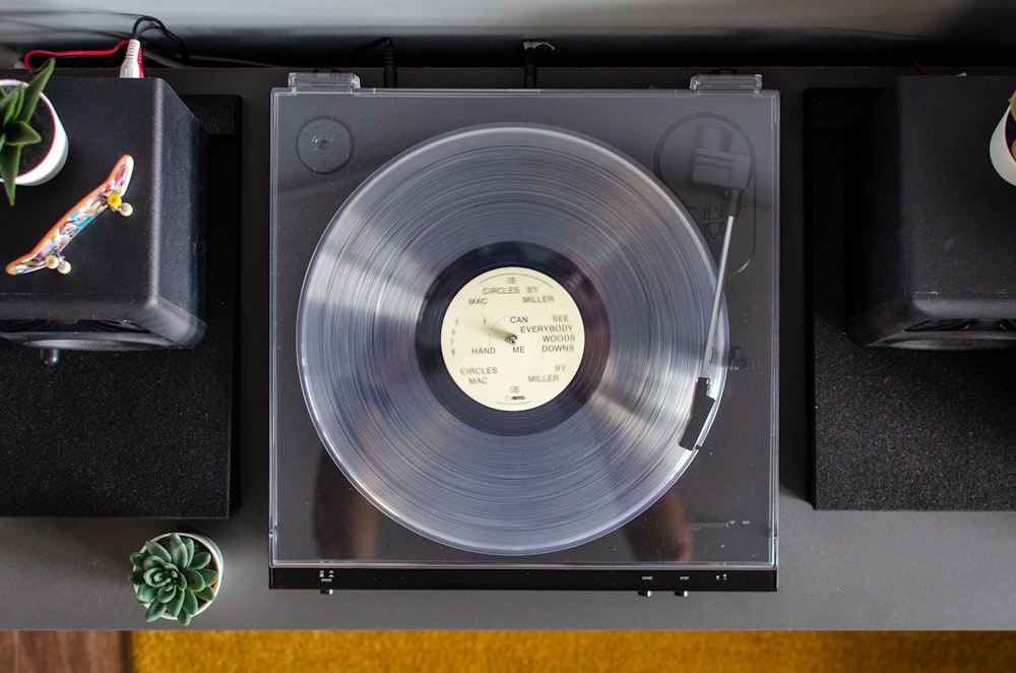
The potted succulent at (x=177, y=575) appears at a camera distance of 800 millimetres.
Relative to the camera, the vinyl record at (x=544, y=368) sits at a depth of 795 millimetres.
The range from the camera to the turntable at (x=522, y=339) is 796 millimetres.
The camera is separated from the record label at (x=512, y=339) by 795 millimetres.
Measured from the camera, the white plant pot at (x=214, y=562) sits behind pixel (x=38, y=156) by 112 millimetres.
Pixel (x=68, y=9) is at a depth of 812 millimetres.
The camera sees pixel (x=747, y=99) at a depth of 806 millimetres.
